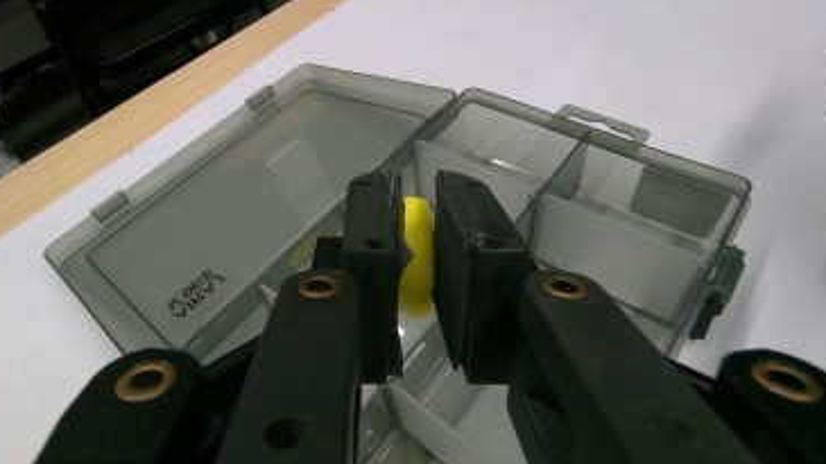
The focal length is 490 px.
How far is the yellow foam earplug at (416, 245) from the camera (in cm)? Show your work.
True size ≈ 2.3 cm
Endpoints: (416, 198), (416, 315)
Apparent size = 315 − 198 = 117 px
Depth = focal length × true size / apparent size = 490 × 2.3 / 117 = 9.6 cm
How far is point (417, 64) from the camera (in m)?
0.35
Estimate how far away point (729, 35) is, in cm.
32.3
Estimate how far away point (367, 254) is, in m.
0.08
